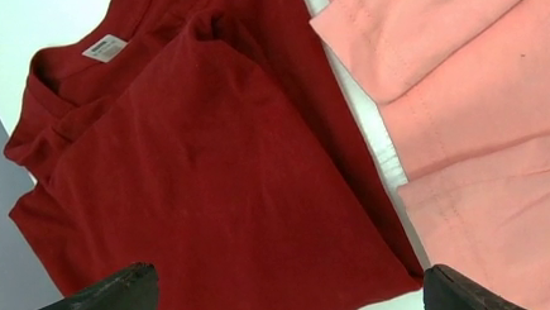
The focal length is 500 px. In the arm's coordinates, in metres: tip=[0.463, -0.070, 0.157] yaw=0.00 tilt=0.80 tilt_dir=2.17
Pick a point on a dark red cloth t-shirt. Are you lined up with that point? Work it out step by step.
Dark red cloth t-shirt: pixel (205, 156)
Going straight down, the gripper lands at: (417, 191)
Error right in the picture: about -0.128 m
Error up in the picture: about 0.012 m
Picture right, in the arm's axes = (cos(yaw), sin(yaw)) = (cos(0.00), sin(0.00)) = (1.000, 0.000)
Picture up, in the arm's axes = (-sin(yaw), cos(yaw)) = (0.000, 1.000)
Move = error right * picture right + error up * picture up = -0.128 * (1.000, 0.000) + 0.012 * (0.000, 1.000) = (-0.128, 0.012) m
Goal = tip + move = (0.463, -0.070) + (-0.128, 0.012) = (0.335, -0.058) m
Distance to move = sqrt((-0.128)^2 + 0.012^2) = 0.129 m
Lined up (within 0.02 m)? 0.129 >= 0.02, so no
